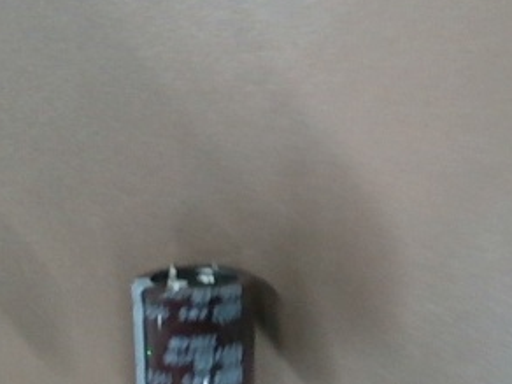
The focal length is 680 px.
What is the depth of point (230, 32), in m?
0.17
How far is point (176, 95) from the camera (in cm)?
17.4
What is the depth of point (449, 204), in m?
0.17
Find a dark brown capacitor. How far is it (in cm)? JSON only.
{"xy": [199, 377], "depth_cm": 15.2}
